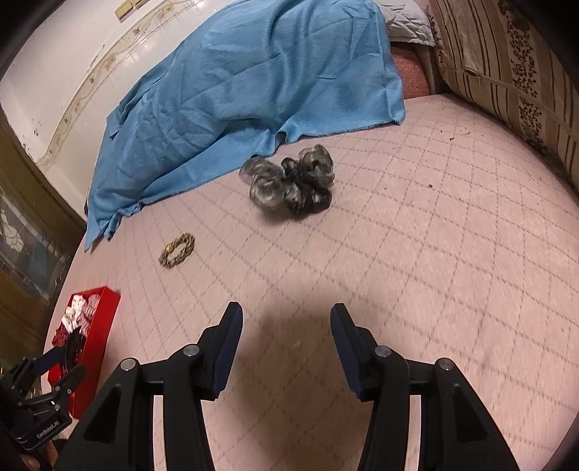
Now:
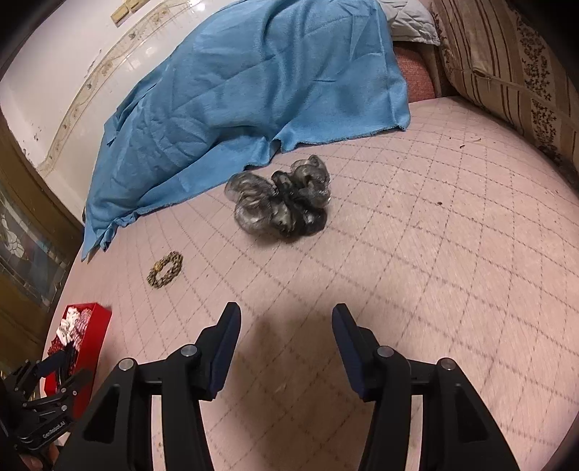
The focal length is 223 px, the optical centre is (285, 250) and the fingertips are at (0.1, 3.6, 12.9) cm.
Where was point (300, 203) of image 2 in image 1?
[309, 183]
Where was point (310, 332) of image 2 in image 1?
[321, 294]
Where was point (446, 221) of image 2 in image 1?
[435, 201]
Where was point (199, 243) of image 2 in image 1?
[210, 225]
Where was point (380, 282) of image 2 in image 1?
[380, 249]
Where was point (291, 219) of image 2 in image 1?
[302, 197]
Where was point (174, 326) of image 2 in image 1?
[189, 300]
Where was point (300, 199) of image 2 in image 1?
[309, 180]
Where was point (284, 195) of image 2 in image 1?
[295, 176]
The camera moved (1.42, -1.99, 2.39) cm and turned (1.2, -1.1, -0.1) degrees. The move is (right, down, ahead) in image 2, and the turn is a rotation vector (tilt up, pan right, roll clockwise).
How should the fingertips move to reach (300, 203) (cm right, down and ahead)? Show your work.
Match in image 1: (309, 183)
Lens distortion: too large to triangulate
Estimated depth ≈ 18.0 cm
Right of the camera = (x - centre x) × depth / focal length = (300 - 285) × 18.0 / 223 = 1.2 cm
Down from the camera = (y - centre y) × depth / focal length = (203 - 250) × 18.0 / 223 = -3.8 cm
Offset = (right, down, depth) - fingertips = (1.2, -3.8, 18.0) - (0.1, 3.6, 12.9) = (1.1, -7.4, 5.1) cm
Is that point where the fingertips would close? no
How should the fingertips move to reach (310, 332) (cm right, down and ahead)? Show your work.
Match in image 1: (321, 294)
Lens distortion: too large to triangulate
Estimated depth ≈ 15.1 cm
Right of the camera ≈ 1.8 cm
Down from the camera ≈ 5.9 cm
Offset = (right, down, depth) - fingertips = (1.8, 5.9, 15.1) - (0.1, 3.6, 12.9) = (1.7, 2.3, 2.2) cm
Is that point where the fingertips would close? no
